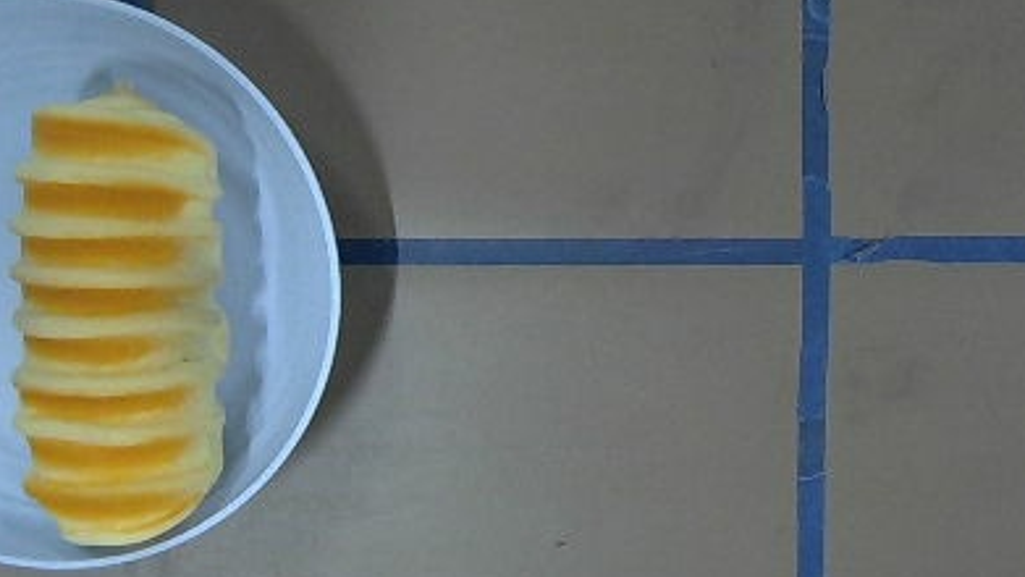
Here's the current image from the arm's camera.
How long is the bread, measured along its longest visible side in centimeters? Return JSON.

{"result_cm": 15.6}

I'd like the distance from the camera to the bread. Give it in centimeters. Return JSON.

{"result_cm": 39.8}

